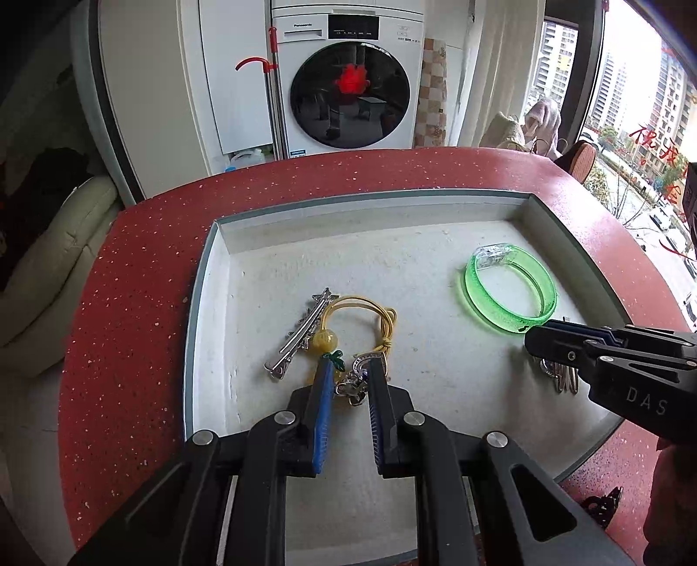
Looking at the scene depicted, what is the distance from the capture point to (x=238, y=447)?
0.216ft

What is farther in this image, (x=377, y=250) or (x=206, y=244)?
(x=377, y=250)

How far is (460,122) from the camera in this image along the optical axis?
1.077 m

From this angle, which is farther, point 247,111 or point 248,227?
point 247,111

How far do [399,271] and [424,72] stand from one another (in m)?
1.228

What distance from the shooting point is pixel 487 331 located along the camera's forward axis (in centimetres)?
15.7

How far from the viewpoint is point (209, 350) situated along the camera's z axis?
0.436 feet

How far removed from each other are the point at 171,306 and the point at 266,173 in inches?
7.68

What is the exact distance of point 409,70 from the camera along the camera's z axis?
31.74 inches

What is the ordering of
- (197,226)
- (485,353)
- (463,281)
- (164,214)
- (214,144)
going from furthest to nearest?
(214,144) > (164,214) > (197,226) > (463,281) > (485,353)

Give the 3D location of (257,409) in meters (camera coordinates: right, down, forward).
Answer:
(-0.050, 0.060, 0.129)

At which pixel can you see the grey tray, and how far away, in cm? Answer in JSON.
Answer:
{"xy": [205, 278], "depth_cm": 14.7}

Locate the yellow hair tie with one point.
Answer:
[370,313]

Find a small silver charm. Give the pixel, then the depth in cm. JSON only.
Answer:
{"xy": [350, 385], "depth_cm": 12.9}

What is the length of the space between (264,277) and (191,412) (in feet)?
0.356

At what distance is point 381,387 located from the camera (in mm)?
93

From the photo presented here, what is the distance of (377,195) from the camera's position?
0.190 meters

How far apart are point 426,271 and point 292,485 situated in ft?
0.523

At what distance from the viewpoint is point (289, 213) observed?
184 mm

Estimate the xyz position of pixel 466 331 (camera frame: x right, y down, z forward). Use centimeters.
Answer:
(7.2, 2.1, 15.7)
